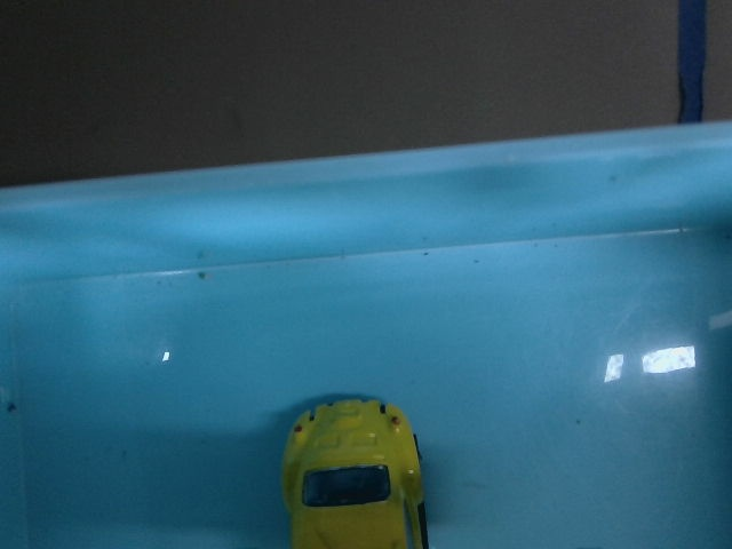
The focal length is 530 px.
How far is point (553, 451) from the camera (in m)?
0.191
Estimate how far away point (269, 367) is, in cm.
19.7
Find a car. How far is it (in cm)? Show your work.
Position in the image: (351, 474)
Edges: (283, 474), (420, 474)
Apparent size = 420 - 283 = 137 px
Physical size ~ 4.5 cm
Depth = focal length * physical size / apparent size = 530 * 4.5 / 137 = 17.4 cm
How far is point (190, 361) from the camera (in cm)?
19.9
